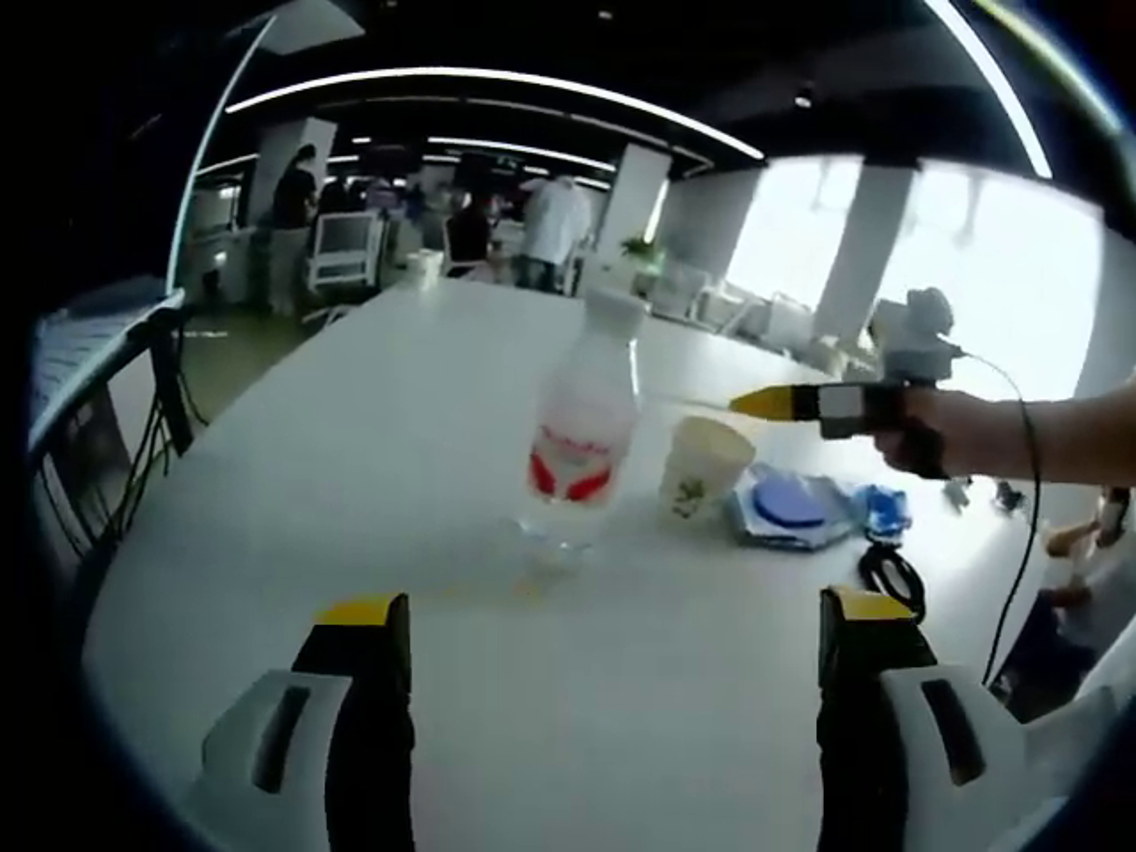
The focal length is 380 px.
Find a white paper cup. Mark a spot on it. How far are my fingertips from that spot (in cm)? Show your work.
Where the fingertips would meet: at (596, 581), depth ~ 12.4 cm
White paper cup: at (700, 492), depth ~ 29.0 cm
Ahead = object depth - fingertip depth = 29.0 - 12.4 = 16.6 cm
Right of the fingertips ~ 7.9 cm
Down from the fingertips ~ -0.6 cm
Total distance = sqrt(ahead**2 + right**2 + down**2) = sqrt(16.6**2 + 7.9**2 + (-0.6)**2) = 18.4 cm
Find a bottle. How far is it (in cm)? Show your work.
Location: (590, 407)
Opposite edges: (542, 406), (632, 433)
Span in the image = sqrt((632 - 542)**2 + (433 - 406)**2) = 94 px
True span ~ 4.9 cm
Depth = focal length * true span / span in the image = 380 * 4.9 / 94 = 19.8 cm
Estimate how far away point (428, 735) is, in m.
0.124
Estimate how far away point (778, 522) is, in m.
0.346
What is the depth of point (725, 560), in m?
0.292
